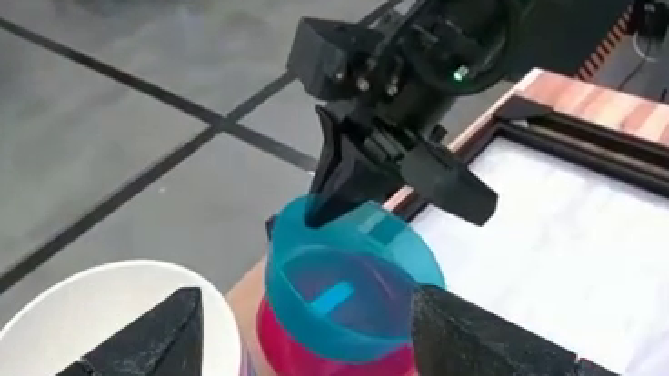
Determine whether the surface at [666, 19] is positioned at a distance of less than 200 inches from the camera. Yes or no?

yes

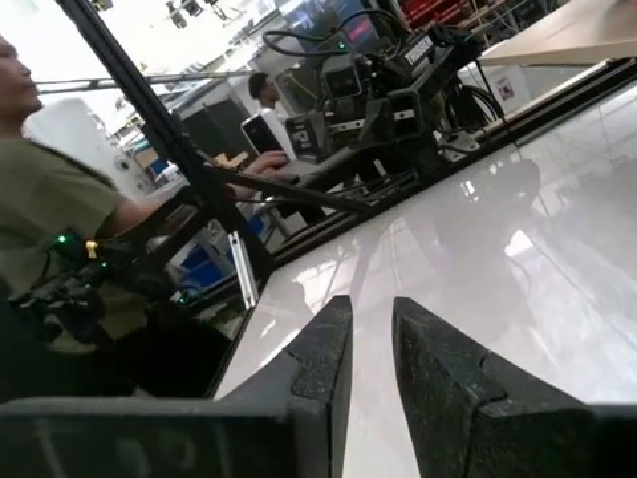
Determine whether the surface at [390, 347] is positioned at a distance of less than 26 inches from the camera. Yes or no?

yes

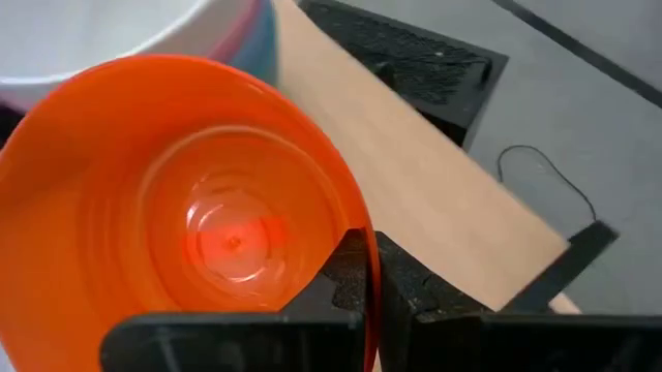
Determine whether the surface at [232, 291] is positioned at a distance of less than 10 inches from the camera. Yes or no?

yes

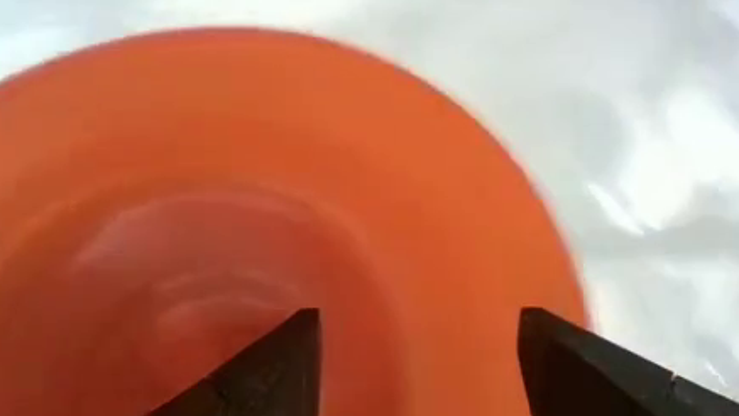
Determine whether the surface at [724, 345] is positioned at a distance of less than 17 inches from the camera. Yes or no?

yes

